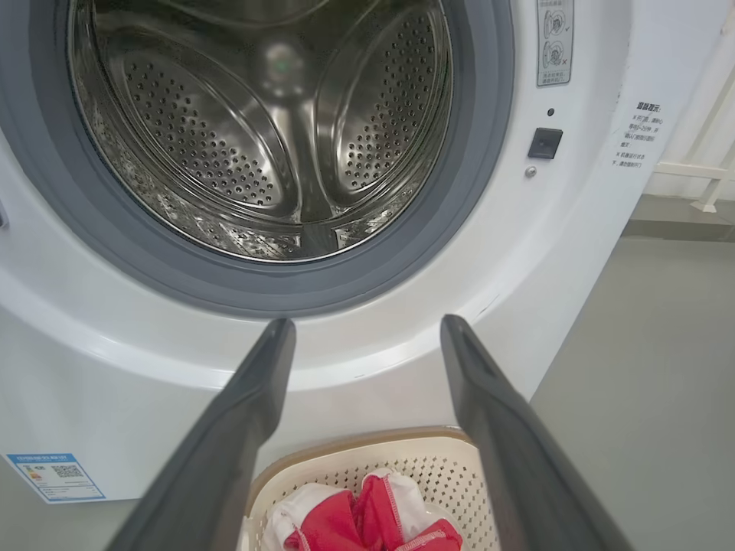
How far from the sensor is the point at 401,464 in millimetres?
426

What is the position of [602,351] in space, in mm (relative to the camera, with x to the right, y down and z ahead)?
(449, 146, 715)

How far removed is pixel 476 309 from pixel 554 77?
0.185 m

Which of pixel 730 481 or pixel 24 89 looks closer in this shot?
pixel 24 89

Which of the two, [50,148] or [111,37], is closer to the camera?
[50,148]

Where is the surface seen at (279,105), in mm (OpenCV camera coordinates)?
(-117, -226, 487)

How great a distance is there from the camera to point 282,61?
449 millimetres

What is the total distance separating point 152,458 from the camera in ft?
1.237

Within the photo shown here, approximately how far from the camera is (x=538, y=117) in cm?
25.0

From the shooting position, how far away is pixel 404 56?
45.2 cm

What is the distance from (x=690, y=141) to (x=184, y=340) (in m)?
1.615

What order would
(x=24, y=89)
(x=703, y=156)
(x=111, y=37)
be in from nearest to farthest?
(x=24, y=89) < (x=111, y=37) < (x=703, y=156)

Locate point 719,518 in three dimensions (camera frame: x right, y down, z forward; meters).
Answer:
(0.468, 0.325, 0.477)

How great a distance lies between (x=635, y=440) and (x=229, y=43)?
791 millimetres

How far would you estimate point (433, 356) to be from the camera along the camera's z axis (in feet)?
1.146

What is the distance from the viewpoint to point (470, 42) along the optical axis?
0.716ft

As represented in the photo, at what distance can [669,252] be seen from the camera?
1039 mm

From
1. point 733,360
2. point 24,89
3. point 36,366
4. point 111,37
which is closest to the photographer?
point 24,89

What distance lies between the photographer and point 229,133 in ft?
1.641

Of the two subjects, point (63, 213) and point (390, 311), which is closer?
point (63, 213)

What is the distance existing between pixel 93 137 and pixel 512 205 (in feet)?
1.030

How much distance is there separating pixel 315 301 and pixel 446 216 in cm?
12.5

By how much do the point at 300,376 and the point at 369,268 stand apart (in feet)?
0.415
